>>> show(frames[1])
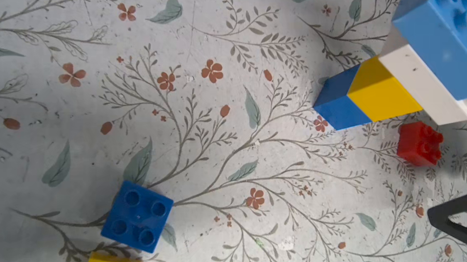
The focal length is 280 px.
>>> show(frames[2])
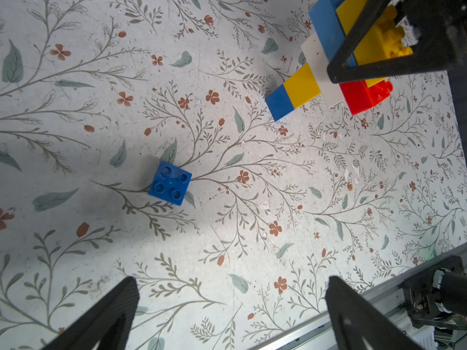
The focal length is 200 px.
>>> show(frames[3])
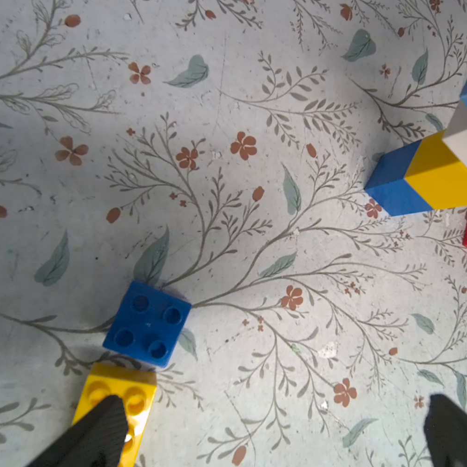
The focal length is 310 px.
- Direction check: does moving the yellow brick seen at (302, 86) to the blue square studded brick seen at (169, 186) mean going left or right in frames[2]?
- left
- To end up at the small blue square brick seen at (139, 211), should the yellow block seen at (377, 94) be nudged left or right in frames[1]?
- left
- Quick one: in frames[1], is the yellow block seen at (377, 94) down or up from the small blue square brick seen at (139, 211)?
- up
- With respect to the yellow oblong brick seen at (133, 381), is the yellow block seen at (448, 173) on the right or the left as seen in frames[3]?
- right
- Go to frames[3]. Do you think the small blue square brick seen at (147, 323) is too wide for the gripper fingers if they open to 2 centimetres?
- yes
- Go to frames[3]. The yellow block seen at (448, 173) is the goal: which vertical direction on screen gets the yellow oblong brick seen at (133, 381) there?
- up
